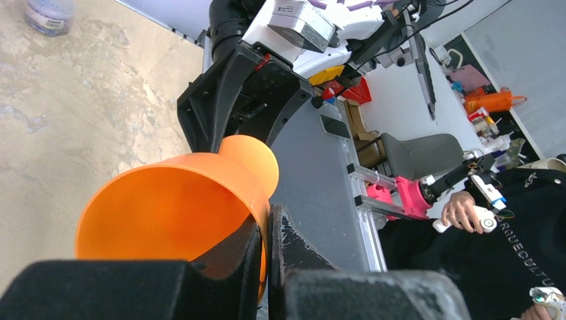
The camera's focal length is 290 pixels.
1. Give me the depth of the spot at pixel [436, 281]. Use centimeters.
3.4 centimeters
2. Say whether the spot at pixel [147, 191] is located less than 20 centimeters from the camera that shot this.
yes
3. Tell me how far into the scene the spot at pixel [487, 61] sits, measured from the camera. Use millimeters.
2571 millimeters
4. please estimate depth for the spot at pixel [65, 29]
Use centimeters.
48.4 centimeters
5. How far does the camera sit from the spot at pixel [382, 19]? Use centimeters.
48.5 centimeters
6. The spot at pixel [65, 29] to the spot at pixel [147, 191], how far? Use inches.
20.0 inches
